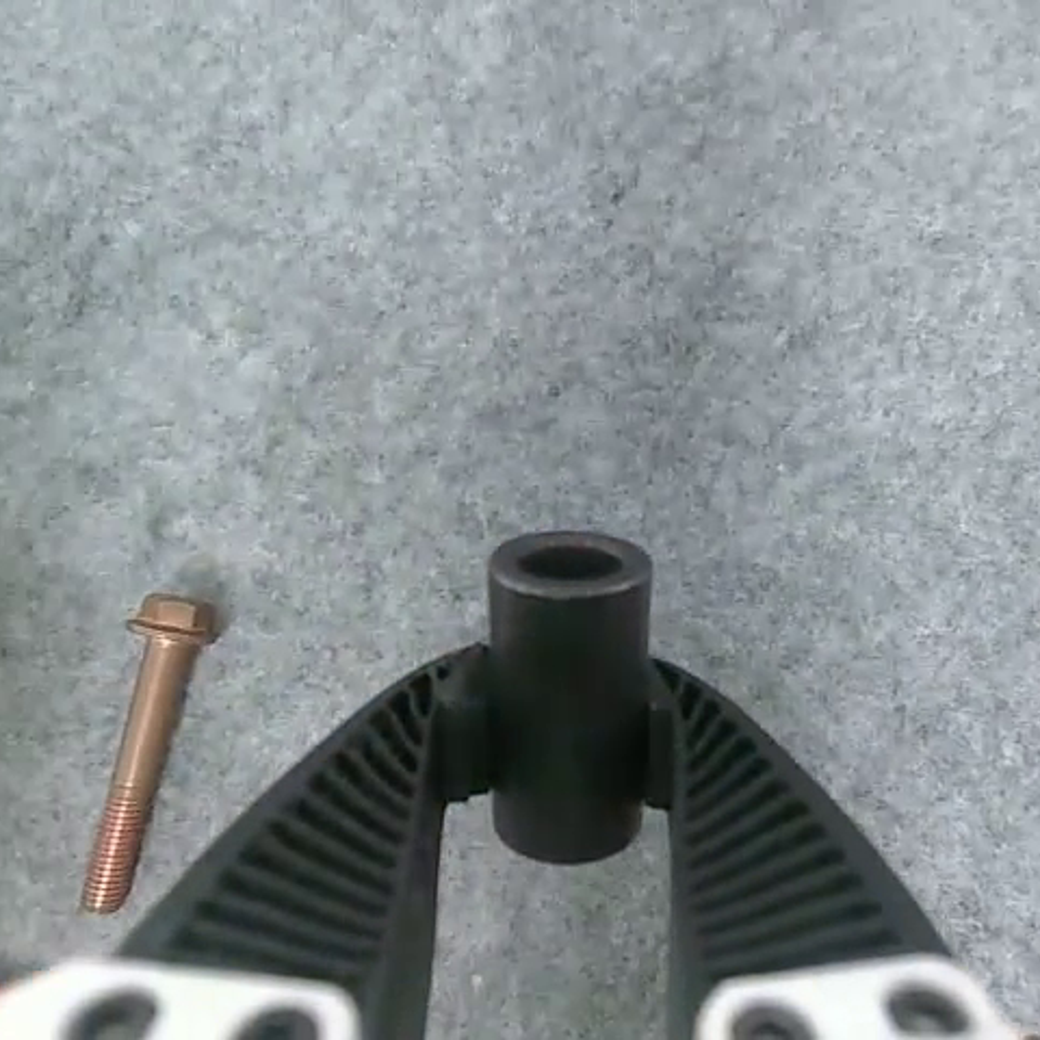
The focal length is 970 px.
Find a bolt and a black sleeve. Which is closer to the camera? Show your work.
Bolt: pixel (146, 748), depth ≈ 23.6 cm
Black sleeve: pixel (566, 653), depth ≈ 10.6 cm
Comparison: 10.6 < 23.6
Closer to the camera: black sleeve
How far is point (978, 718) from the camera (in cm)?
22.1
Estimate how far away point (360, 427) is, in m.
0.254
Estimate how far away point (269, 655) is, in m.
0.245
